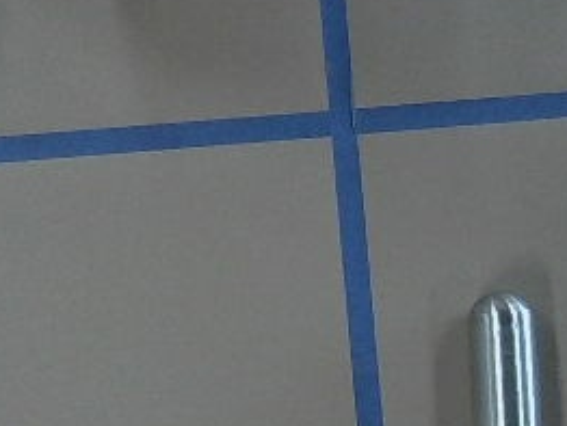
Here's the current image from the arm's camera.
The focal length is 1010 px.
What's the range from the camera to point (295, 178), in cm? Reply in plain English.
38.2 cm.
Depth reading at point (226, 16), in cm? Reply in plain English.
Somewhere near 38.8 cm.
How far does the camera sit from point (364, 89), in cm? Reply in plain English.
38.5 cm.
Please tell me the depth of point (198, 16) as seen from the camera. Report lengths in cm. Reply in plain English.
38.8 cm.
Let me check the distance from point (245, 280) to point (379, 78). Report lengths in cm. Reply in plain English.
Straight line: 9.2 cm.
